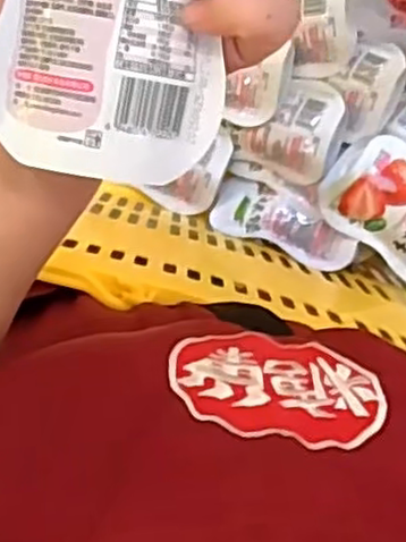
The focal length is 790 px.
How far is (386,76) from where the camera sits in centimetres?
59.8

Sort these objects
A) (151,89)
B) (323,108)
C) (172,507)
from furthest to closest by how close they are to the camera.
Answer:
1. (323,108)
2. (151,89)
3. (172,507)

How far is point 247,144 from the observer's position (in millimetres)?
651

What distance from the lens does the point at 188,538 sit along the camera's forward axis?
210 millimetres

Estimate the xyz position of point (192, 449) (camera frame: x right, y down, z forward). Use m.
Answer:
(-0.004, 0.053, 0.243)

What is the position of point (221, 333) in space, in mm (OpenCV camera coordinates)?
(7, 24, 313)

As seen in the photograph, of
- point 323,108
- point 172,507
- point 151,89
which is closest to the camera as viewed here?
point 172,507

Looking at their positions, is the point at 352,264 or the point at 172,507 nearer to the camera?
the point at 172,507

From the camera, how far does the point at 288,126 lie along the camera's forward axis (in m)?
0.62

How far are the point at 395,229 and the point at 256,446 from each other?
402mm

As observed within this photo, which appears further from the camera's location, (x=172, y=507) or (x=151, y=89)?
(x=151, y=89)

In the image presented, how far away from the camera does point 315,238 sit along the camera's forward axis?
2.082 ft

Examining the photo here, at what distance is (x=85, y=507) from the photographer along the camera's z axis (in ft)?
0.73

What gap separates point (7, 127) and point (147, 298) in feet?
0.70

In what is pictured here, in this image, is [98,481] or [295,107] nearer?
[98,481]

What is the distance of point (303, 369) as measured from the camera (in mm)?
299

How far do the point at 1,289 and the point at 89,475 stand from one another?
0.12 m

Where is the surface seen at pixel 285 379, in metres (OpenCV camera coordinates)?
(0.028, 0.038, 0.290)

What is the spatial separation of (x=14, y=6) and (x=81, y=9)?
0.02 m

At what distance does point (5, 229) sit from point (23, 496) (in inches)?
4.36

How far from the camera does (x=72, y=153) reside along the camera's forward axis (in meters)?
0.26

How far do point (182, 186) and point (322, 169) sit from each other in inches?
4.78

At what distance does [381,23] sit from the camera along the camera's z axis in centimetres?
33.1
